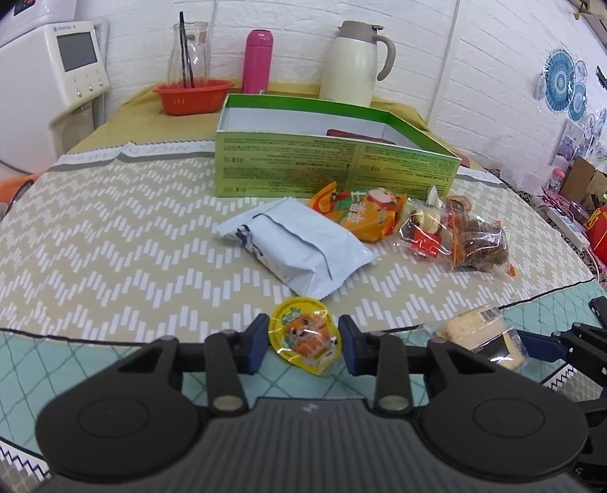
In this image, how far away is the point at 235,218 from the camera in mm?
218

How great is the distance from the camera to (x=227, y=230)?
20.9 centimetres

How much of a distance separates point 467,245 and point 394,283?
85mm

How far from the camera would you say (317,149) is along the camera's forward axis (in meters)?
0.258

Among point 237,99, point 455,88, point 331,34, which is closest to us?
point 237,99

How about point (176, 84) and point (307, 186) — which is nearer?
point (307, 186)

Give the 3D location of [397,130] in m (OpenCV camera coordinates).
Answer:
(0.142, -0.206, 0.431)

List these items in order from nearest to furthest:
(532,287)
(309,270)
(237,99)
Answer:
(309,270) → (532,287) → (237,99)

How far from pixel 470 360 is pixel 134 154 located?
0.433 meters

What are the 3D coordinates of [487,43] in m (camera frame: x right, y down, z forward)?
(0.584, -0.700, 0.610)

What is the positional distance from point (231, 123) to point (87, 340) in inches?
15.04

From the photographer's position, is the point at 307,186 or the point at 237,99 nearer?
the point at 307,186

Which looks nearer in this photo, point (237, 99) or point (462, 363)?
point (462, 363)

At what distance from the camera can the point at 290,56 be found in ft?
1.973

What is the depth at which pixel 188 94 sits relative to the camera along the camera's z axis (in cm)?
46.0

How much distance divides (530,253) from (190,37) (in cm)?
71.9

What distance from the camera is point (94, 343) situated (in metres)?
0.130

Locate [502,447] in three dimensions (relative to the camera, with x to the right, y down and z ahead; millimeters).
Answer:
(39, 40, 37)

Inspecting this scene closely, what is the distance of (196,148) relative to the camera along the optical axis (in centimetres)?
36.1

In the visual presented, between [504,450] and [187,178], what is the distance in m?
0.339

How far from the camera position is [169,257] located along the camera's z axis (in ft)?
0.648

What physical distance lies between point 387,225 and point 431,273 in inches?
2.31

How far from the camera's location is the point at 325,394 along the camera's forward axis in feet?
0.463
